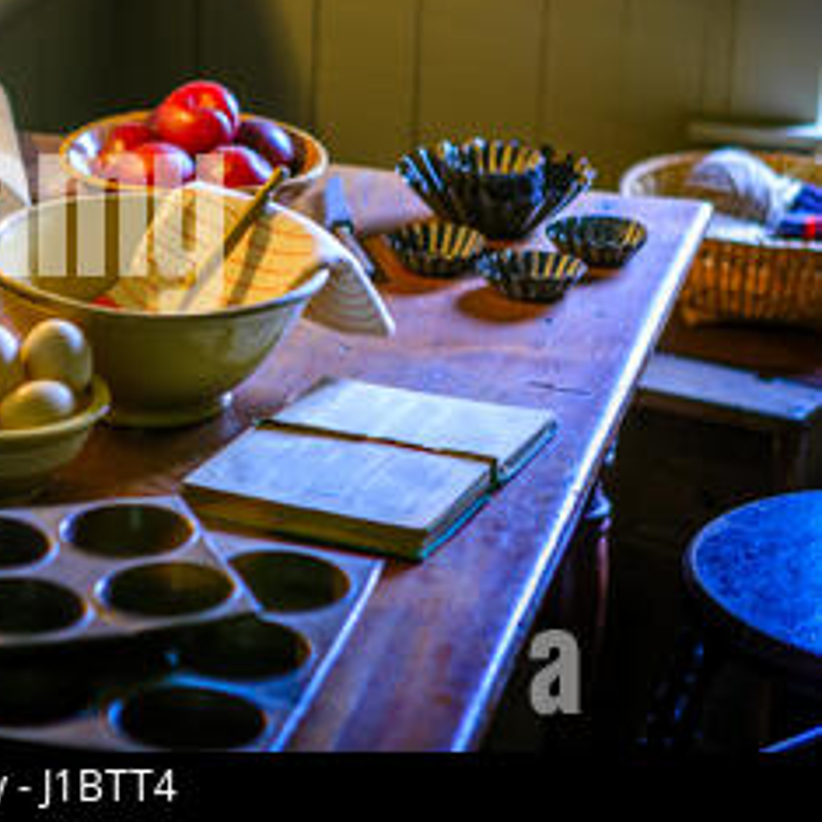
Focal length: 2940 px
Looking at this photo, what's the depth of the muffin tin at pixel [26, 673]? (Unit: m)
The muffin tin at pixel [26, 673] has a depth from the camera of 1.40 m.
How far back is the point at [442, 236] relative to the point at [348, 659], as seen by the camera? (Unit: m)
The range offset of the point at [442, 236] beyond the point at [348, 659] is 0.53 m.
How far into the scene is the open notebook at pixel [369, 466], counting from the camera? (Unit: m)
Relative to the camera, the open notebook at pixel [369, 466] sits at a depth of 1.59 m.
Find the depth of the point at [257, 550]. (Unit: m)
Measured from the camera, the point at [257, 550] is 1.49 m away.
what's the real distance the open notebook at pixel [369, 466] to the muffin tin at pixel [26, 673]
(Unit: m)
The distance of the open notebook at pixel [369, 466] from the muffin tin at pixel [26, 673] is about 0.28 m.
